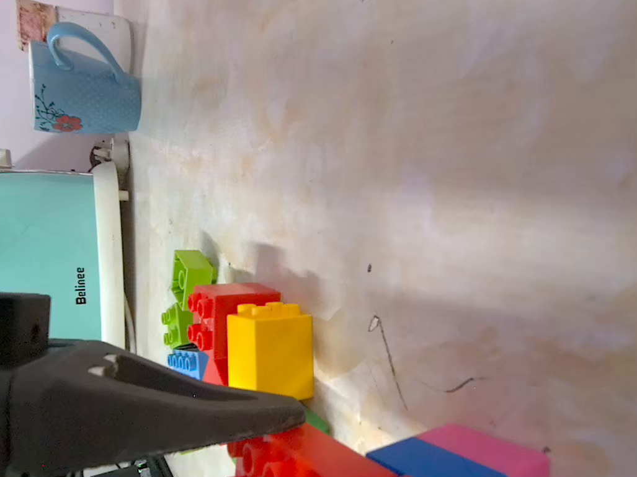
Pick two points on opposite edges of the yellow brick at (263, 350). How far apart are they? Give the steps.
Physical span ≈ 4.1 cm
Edge pixels: (227, 350), (312, 350)
Span in pixels = 312 − 227 = 85 px
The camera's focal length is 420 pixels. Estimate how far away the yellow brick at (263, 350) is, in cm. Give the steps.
Distance from the camera = focal length × physical span / span in pixels = 420 × 4.1 / 85 = 20.3 cm
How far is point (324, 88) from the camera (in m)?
0.187
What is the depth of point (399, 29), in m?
0.150
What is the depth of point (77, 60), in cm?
42.4
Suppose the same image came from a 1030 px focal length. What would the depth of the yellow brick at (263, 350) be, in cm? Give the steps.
Distance from the camera = focal length × physical span / span in pixels = 1030 × 4.1 / 85 = 49.7 cm
